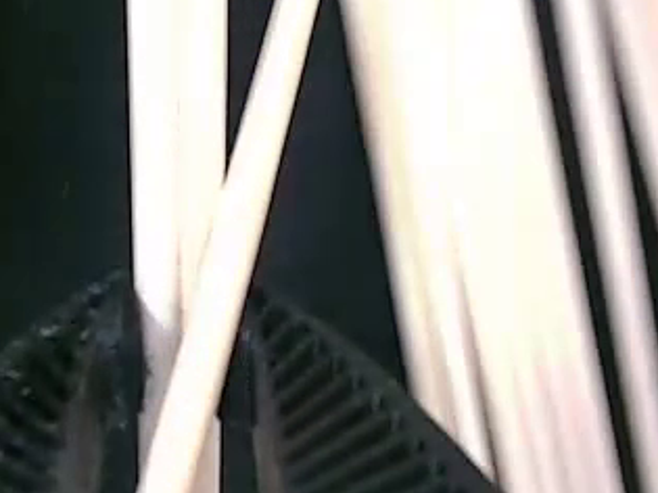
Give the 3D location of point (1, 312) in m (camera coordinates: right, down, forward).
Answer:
(-0.061, 0.012, 0.173)

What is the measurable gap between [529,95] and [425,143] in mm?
23

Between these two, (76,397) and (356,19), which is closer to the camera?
(76,397)

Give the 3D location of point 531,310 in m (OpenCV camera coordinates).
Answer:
(0.040, 0.013, 0.196)

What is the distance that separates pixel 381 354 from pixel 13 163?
0.080 metres

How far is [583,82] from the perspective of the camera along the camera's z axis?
193 mm

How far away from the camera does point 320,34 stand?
180 millimetres

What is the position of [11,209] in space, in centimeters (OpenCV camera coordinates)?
(-5.9, -0.7, 17.1)

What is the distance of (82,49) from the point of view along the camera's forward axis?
0.558 ft

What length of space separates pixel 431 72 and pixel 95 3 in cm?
6.6

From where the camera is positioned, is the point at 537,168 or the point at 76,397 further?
the point at 537,168

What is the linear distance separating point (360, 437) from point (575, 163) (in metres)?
0.109

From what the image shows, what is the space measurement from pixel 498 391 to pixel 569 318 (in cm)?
2.1

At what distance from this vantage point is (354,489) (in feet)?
0.317

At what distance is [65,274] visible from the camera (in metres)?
0.175

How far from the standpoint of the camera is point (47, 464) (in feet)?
0.309

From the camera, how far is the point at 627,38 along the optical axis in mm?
193

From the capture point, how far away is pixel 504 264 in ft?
0.636

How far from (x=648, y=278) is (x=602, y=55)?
0.046m

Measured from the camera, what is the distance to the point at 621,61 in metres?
0.194

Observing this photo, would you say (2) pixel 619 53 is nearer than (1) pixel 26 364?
No
